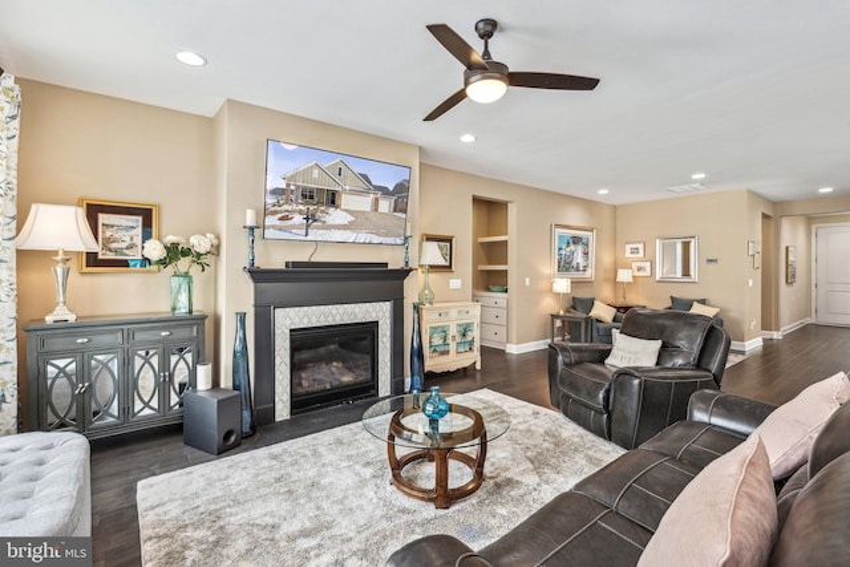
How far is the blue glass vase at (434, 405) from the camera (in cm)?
230.1
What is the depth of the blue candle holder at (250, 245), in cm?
334.6
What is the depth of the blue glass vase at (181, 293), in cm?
330.5
